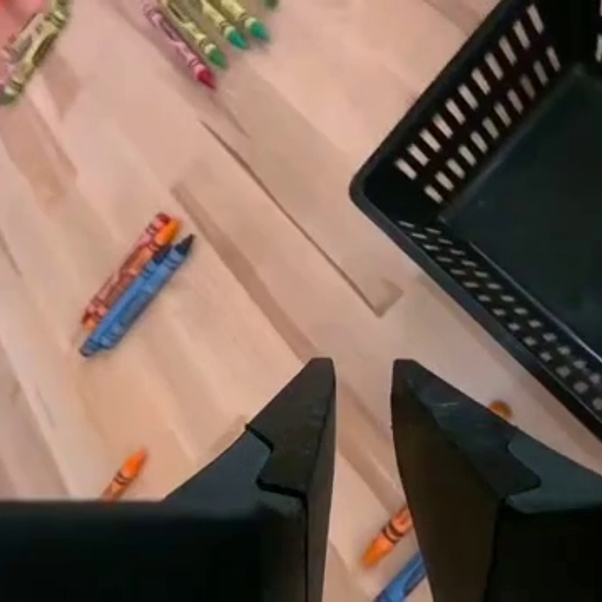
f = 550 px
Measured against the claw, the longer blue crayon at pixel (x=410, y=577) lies right.
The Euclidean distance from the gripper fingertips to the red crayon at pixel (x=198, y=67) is 27.4 cm.
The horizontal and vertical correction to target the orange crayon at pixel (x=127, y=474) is 12.1 cm to the left and 14.7 cm down.
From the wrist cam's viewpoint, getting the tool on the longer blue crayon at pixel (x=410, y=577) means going down.
